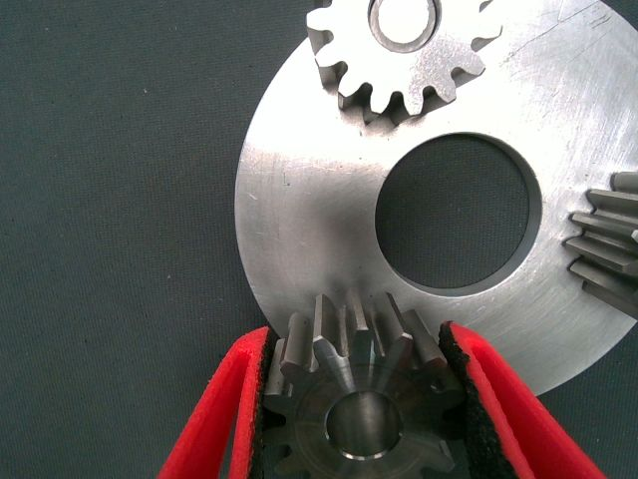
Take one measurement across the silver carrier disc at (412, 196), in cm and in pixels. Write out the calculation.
Actual size ≈ 10.5 cm
Endpoints: (236, 196), (585, 196)
Size in the image = 585 - 236 = 349 px
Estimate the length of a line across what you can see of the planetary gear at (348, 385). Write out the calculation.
Actual size ≈ 4.0 cm
Endpoints: (266, 385), (460, 385)
Size in the image = 460 - 266 = 194 px
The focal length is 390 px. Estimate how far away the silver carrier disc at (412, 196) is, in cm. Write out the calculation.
Distance from the camera = focal length * actual size / size in the image = 390 * 10.5 / 349 = 11.7 cm
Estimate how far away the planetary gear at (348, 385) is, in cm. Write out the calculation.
Distance from the camera = focal length * actual size / size in the image = 390 * 4.0 / 194 = 8.0 cm
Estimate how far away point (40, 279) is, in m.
0.131
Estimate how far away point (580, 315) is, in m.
0.123
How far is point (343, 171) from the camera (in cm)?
11.4
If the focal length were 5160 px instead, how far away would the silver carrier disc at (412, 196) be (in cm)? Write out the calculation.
Distance from the camera = focal length * actual size / size in the image = 5160 * 10.5 / 349 = 155.2 cm
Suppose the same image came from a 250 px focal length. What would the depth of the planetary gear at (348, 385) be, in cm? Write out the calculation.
Distance from the camera = focal length * actual size / size in the image = 250 * 4.0 / 194 = 5.2 cm
